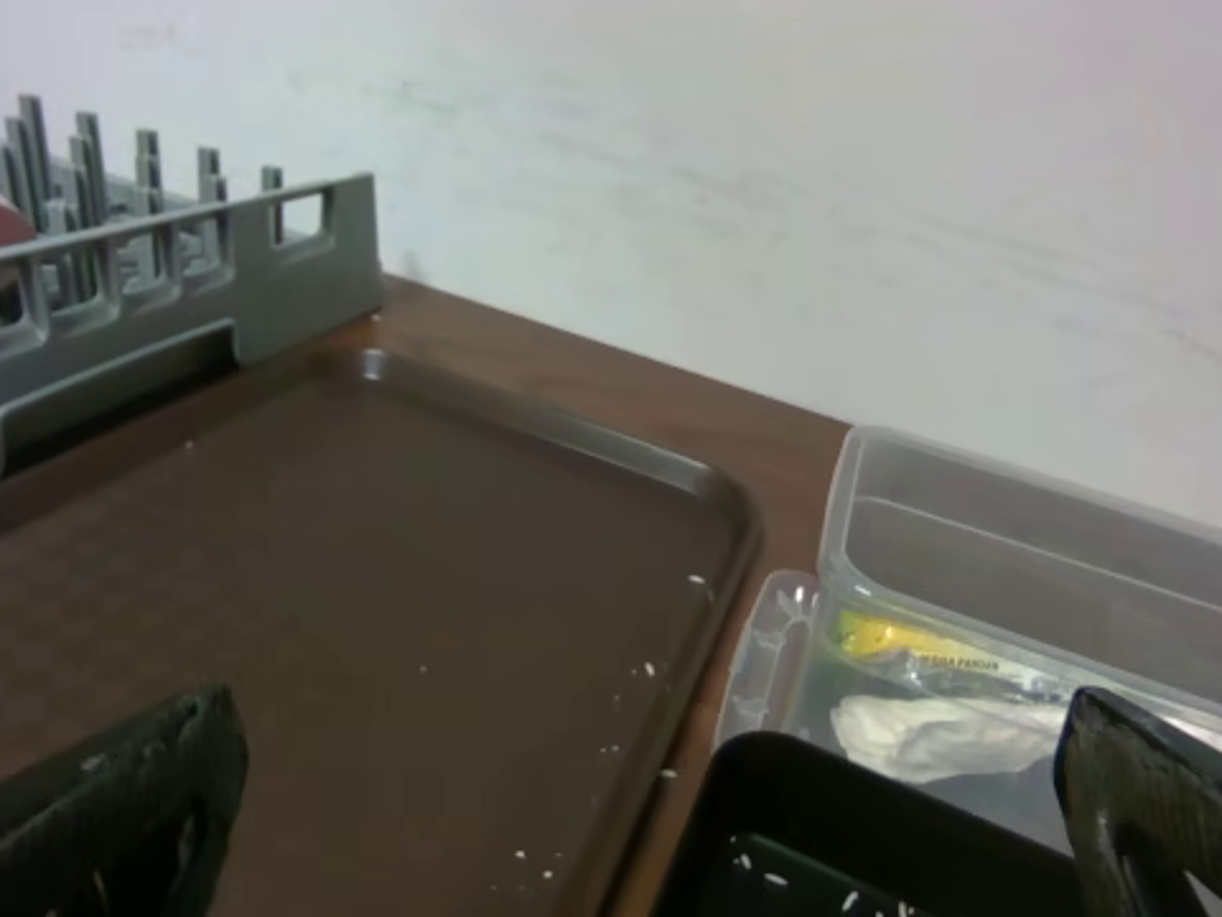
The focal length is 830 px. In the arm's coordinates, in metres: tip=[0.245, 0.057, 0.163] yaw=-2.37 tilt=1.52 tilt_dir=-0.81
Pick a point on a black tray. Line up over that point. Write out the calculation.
Black tray: at (854, 790)
Spot straight below the gripper: below the picture
Error right in the picture ≈ 0.094 m
Error up in the picture ≈ 0.124 m
Picture right, in the arm's axes = (cos(yaw), sin(yaw)) = (cos(-2.37), sin(-2.37)) = (-0.717, -0.697)
Picture up, in the arm's axes = (-sin(yaw), cos(yaw)) = (0.697, -0.717)
Move = error right * picture right + error up * picture up = 0.094 * (-0.717, -0.697) + 0.124 * (0.697, -0.717) = (0.019, -0.154) m
New position = tip + move = (0.245, 0.057) + (0.019, -0.154) = (0.264, -0.097) m
Length of the move = sqrt(0.019^2 + (-0.154)^2) = 0.155 m
Lined up before the move (within 0.02 m)? 0.155 >= 0.02, so no
